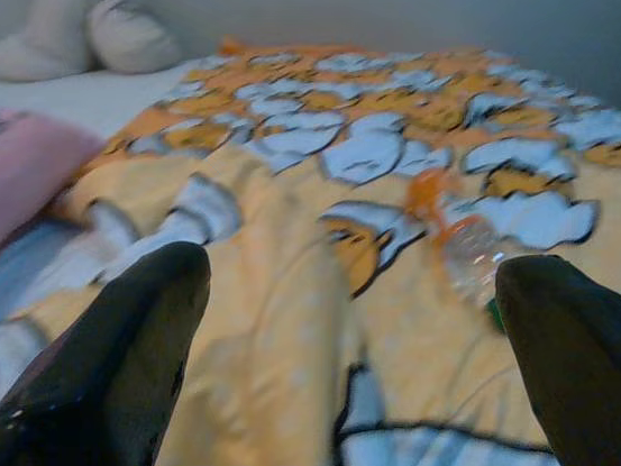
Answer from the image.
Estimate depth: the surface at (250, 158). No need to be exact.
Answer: 0.49 metres
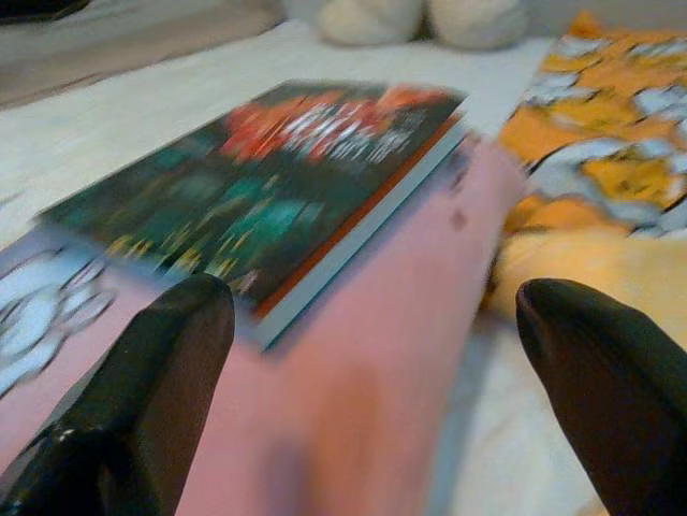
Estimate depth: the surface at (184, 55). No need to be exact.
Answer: 1.01 metres
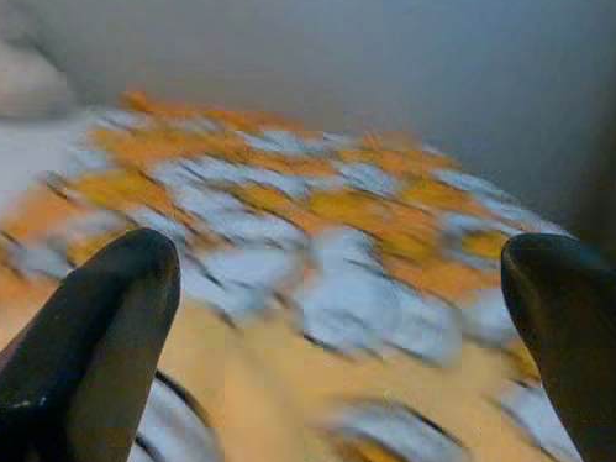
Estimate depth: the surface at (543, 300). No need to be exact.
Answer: 0.09 metres
